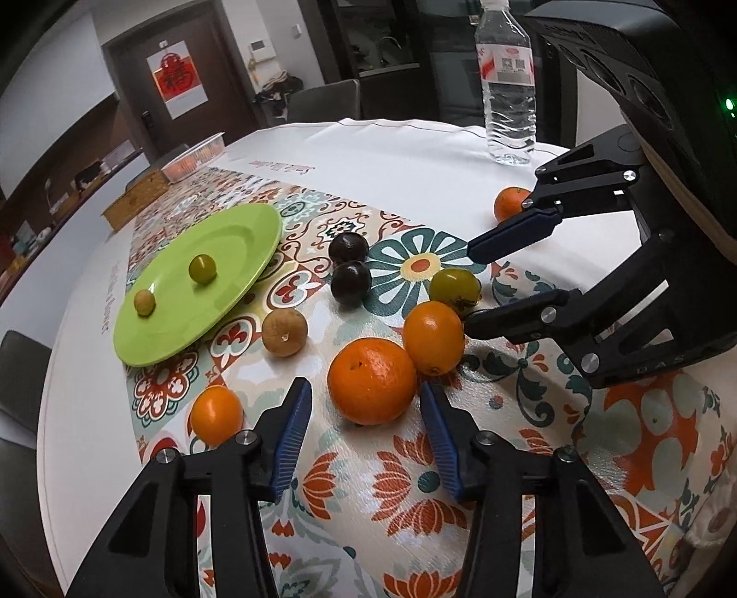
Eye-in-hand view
Operator: If you stood in front of the camera looking at it, would the green plate seen at column 242, row 237 be on your right?
A) no
B) yes
Robot: B) yes
Operator: Between saying the wooden box seen at column 155, row 183 is on the photo's right and saying it is on the photo's left, which is the mistake, the first or the second?
A) the second
B) the first
Robot: B) the first
